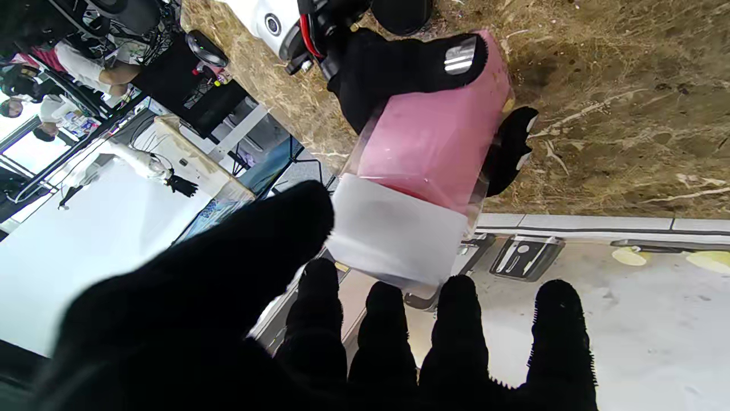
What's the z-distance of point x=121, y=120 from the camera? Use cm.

roughly 221.6 centimeters

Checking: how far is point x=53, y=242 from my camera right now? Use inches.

roughly 107.4 inches

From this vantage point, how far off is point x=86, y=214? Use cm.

roughly 276.0 centimeters

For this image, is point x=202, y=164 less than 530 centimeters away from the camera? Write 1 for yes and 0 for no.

1

